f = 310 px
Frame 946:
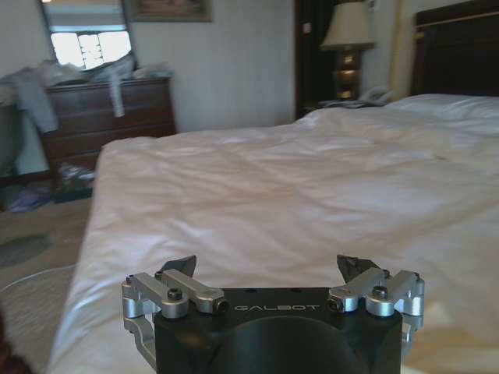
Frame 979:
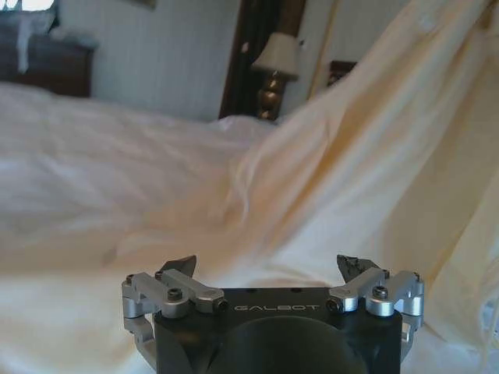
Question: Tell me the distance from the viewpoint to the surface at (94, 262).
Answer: roughly 0.36 m

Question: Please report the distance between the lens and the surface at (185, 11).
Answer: roughly 3.34 m

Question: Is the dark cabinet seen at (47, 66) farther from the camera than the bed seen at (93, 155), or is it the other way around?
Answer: the dark cabinet

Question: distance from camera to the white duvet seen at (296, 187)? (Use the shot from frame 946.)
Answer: roughly 0.83 m

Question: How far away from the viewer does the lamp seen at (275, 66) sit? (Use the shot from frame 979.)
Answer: roughly 2.57 m

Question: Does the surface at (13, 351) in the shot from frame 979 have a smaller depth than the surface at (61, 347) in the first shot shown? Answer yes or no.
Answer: yes

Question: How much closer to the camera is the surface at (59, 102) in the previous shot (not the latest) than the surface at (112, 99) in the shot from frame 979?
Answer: 0.71 m

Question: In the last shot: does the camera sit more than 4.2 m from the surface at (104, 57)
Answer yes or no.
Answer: no

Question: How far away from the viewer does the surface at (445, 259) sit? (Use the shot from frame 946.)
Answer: roughly 0.52 m

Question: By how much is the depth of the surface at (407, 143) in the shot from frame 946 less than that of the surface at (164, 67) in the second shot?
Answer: 2.33 m

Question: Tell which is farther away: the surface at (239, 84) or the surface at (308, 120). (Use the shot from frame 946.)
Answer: the surface at (239, 84)

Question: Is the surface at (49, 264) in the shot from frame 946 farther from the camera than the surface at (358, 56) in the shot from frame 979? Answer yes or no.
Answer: no

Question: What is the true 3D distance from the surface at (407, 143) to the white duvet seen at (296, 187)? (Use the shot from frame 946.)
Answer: roughly 0.56 m

